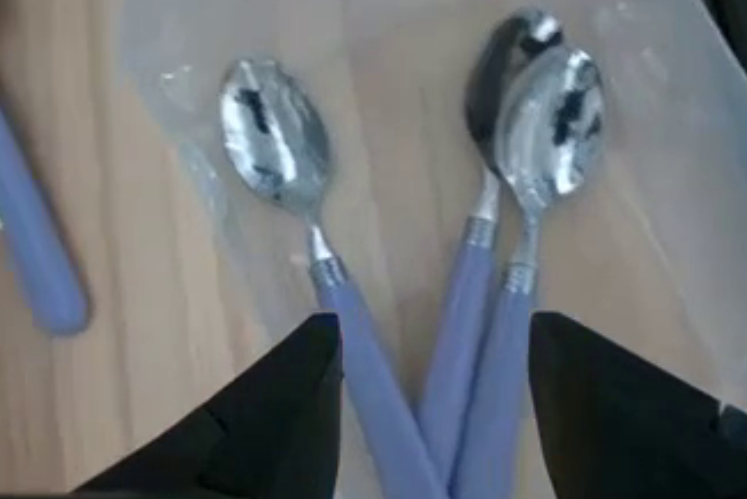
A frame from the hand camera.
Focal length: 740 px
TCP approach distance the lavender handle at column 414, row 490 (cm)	9.1
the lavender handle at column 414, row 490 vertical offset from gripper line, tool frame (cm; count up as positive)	-10.8
